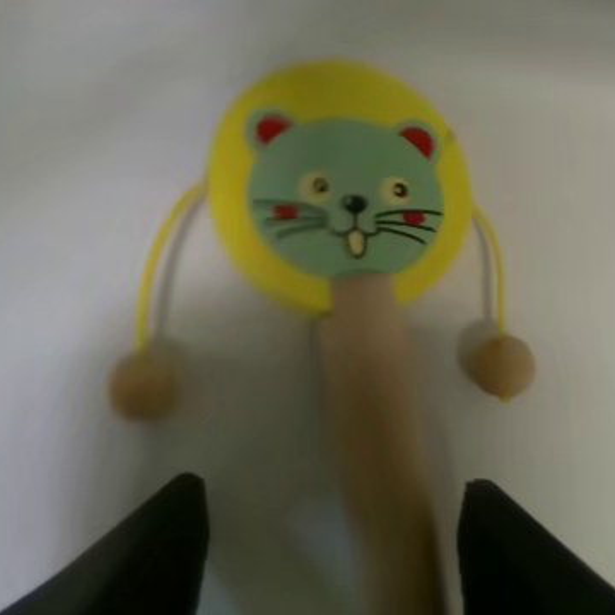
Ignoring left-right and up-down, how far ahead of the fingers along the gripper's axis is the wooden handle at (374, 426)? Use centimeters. Roughly 0.8 cm.
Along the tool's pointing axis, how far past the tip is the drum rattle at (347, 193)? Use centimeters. Something like 3.5 cm.
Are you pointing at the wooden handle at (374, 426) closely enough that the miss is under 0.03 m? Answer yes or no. yes
